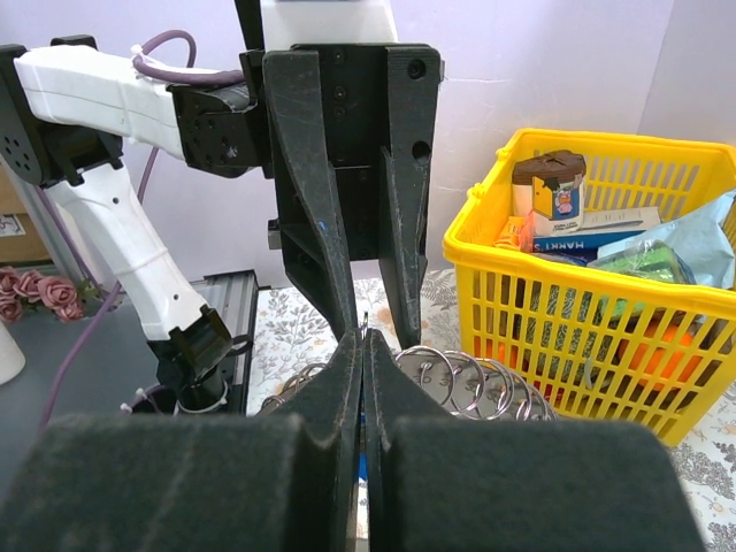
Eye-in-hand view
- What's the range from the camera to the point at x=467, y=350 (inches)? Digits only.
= 22.3
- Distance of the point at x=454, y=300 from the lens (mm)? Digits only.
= 786
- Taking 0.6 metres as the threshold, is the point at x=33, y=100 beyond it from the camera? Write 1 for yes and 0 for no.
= 0
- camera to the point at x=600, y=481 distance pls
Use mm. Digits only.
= 31
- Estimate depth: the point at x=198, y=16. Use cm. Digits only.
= 63.6
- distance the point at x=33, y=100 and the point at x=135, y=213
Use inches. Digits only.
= 5.3
